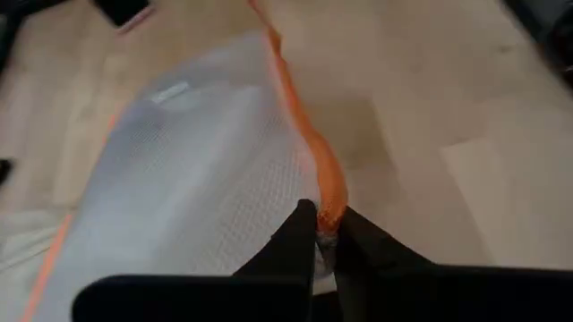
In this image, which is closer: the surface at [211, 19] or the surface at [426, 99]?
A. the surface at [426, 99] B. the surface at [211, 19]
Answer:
A
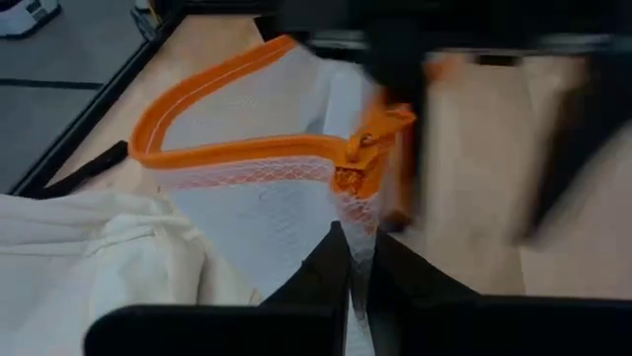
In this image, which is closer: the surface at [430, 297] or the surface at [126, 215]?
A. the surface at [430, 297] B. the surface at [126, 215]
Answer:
A
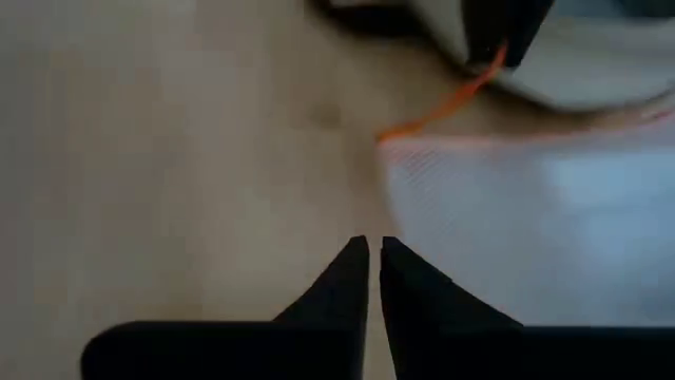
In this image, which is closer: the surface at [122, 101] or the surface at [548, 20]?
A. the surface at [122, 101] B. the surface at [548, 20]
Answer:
A
